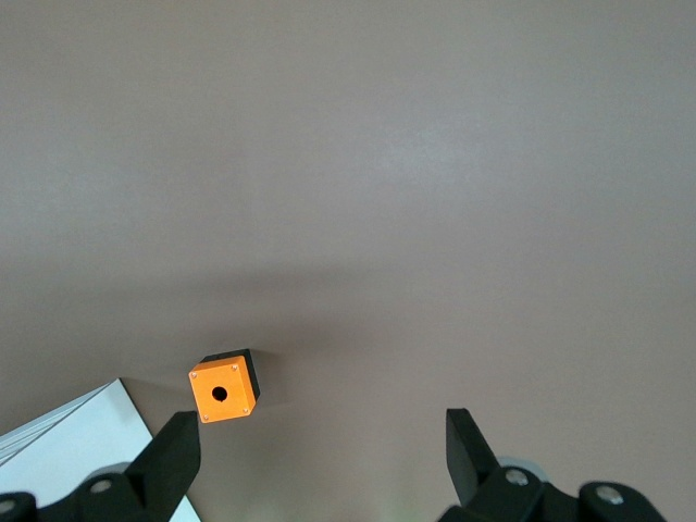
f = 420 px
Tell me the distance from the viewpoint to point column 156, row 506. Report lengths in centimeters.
12.0 cm
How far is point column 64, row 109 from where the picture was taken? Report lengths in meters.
0.597 m
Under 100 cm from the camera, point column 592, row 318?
Yes
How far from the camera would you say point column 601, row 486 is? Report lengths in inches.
3.9 in
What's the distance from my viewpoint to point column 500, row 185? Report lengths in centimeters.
59.4 cm
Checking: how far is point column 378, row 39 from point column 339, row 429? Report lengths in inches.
22.5 in
